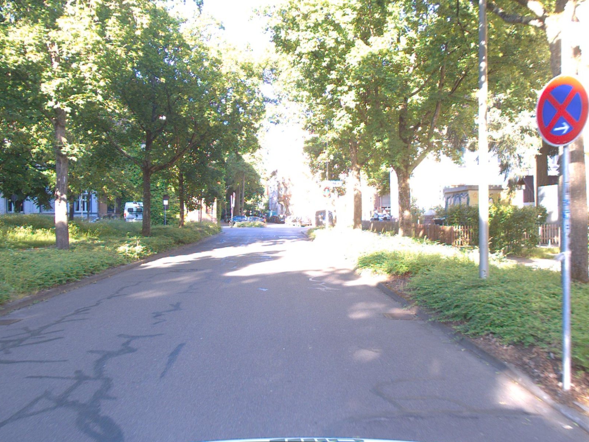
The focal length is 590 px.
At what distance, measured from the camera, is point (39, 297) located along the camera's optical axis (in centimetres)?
1167

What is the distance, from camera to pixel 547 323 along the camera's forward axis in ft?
20.3

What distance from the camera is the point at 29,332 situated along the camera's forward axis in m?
8.32

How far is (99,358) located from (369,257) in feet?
37.2

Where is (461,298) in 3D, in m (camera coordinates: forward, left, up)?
(8.59, -2.40, -1.06)

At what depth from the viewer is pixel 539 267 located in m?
9.28

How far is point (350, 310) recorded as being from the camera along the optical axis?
1001cm

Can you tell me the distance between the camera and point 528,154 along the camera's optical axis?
2944 cm

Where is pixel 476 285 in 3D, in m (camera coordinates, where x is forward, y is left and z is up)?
(8.95, -2.73, -0.92)

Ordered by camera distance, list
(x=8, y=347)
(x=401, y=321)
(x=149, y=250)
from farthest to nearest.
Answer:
(x=149, y=250) → (x=401, y=321) → (x=8, y=347)

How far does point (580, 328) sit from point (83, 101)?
13810 millimetres

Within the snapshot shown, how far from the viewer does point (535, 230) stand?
86.5ft

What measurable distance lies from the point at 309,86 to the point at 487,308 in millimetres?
11064

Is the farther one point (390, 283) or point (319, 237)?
point (319, 237)

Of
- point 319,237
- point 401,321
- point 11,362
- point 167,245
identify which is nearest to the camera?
point 11,362

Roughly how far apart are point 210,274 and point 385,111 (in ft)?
31.0

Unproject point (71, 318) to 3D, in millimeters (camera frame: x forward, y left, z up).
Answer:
(9565, 3597, -1493)

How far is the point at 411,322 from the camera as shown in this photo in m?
9.00

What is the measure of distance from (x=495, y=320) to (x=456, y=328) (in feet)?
2.15

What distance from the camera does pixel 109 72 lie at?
15.8 metres

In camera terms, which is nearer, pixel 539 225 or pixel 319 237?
pixel 539 225

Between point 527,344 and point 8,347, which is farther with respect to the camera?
point 8,347

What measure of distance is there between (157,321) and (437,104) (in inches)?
454
